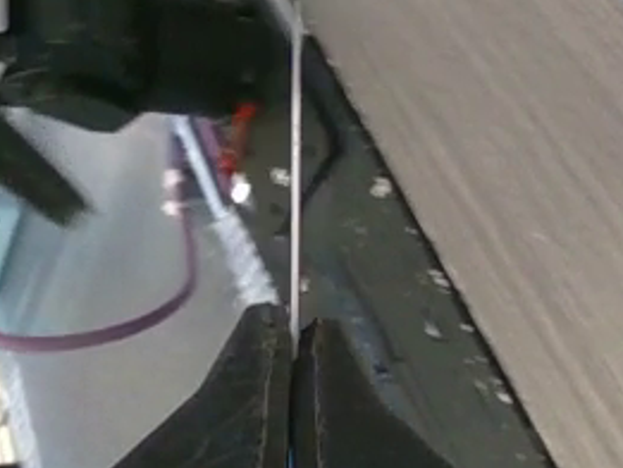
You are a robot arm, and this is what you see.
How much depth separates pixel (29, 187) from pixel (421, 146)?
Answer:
~30.3 centimetres
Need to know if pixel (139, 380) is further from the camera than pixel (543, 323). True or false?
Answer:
true
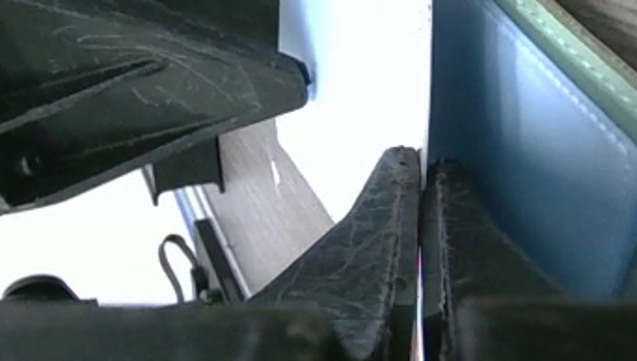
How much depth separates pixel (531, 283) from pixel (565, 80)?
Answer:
~2.5 centimetres
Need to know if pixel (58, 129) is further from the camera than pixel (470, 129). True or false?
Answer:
true
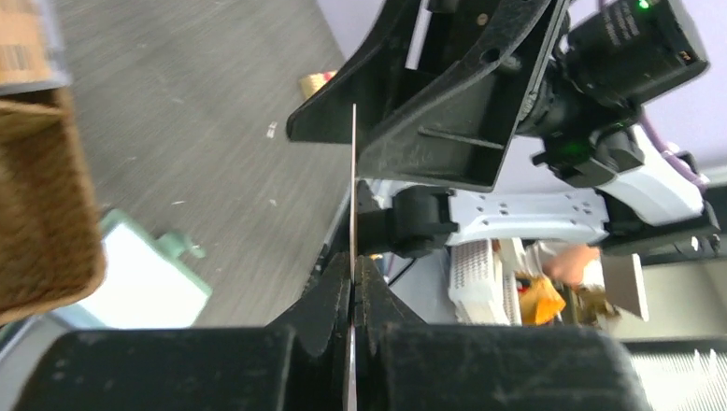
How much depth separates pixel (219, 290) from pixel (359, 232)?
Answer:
~20.0 centimetres
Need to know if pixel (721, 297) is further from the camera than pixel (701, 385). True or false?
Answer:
true
